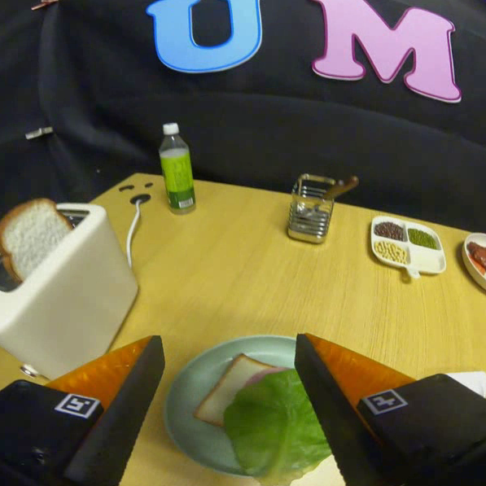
(1) Hauling the green bottle at (176,169) over to the white toaster, which side of the green bottle at (176,169) is the trailing side, right or left?
Solution: Right.
(2) If the white toaster were spun around to face directly away from the green bottle at (176,169), which side of the picture would it be facing, left or right?
Solution: Left.
(3) If the white toaster and the green bottle at (176,169) swapped places, would the white toaster end up farther from the camera than it is now?
Solution: Yes.
(4) If this photo were converted to a disparity image with closer points shown lighter, which would be darker, the white toaster or the green bottle at (176,169)?
Solution: The green bottle.
(5) Which of the white toaster or the green bottle at (176,169) sits with a smaller gap to the image's upper border?
Solution: The green bottle.
